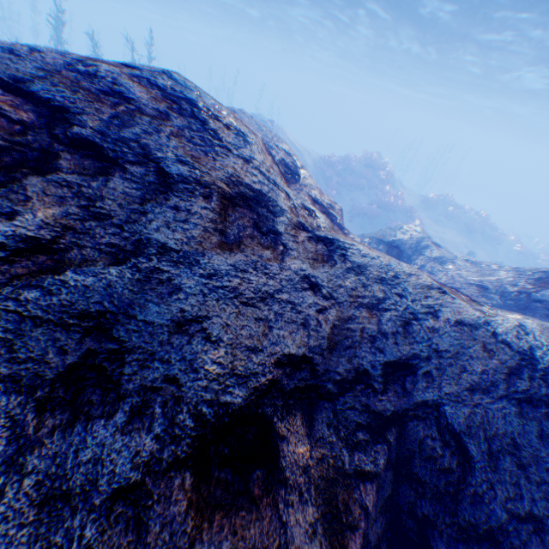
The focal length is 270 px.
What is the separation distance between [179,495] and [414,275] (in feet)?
10.6

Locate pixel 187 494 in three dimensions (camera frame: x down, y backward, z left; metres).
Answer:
(1.26, -1.57, 0.50)

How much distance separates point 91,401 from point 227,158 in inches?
89.5

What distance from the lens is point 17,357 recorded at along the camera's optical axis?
1451mm

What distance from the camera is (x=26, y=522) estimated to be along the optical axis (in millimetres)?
1279

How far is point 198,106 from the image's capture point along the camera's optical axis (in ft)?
9.33

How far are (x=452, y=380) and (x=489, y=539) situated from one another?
123 centimetres

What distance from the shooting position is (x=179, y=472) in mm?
1583

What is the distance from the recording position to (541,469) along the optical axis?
2361 mm

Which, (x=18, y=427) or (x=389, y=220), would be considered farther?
(x=389, y=220)

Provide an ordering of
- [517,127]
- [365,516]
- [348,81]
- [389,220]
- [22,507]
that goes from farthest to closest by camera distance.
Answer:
[348,81] > [517,127] > [389,220] > [365,516] > [22,507]

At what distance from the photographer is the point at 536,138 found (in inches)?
1793

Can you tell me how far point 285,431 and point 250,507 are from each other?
19.9 inches

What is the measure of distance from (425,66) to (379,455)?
35.7 m

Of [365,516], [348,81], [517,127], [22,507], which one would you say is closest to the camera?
[22,507]

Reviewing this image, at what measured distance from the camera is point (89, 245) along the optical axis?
69.4 inches

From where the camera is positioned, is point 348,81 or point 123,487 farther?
point 348,81

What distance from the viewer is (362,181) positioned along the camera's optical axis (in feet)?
72.4

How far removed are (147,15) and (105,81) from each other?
6795 cm

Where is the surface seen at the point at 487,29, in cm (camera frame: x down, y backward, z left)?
(-1455, -1631, -1267)

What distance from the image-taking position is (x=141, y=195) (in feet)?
6.81

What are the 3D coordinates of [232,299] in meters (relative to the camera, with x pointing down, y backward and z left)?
(0.19, -2.08, 0.32)

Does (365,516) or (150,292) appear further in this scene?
(365,516)
